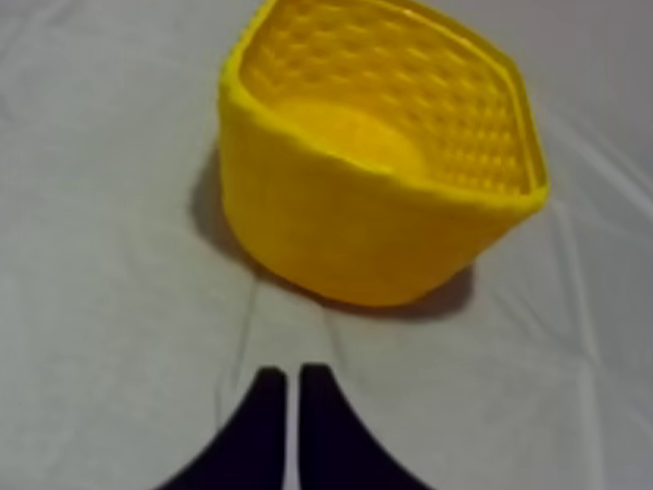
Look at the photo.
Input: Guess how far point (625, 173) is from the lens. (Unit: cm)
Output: 57.9
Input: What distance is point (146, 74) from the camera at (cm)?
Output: 43.2
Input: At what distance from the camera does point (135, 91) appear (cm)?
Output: 41.5
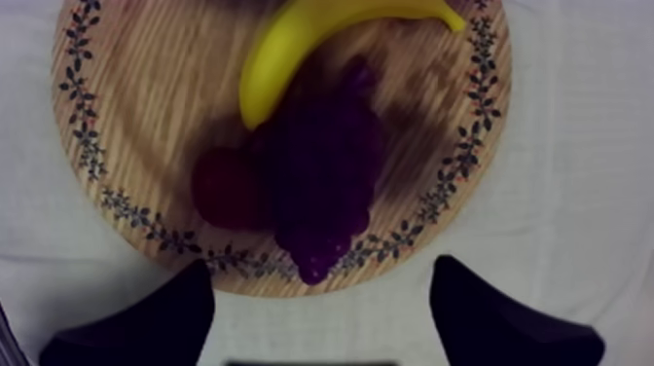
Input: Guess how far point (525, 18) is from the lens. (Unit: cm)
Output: 22.6
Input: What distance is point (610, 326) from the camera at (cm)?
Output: 33.3
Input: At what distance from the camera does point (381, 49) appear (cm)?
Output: 22.2
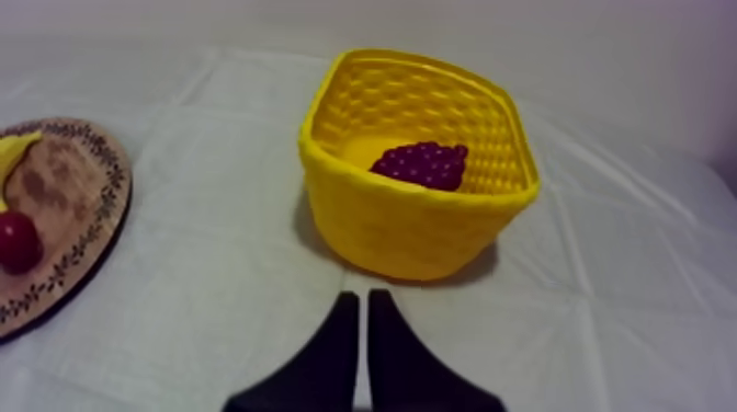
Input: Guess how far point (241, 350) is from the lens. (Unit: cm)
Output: 27.0
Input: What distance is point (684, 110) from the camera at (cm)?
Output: 61.5
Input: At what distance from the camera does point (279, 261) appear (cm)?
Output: 33.2
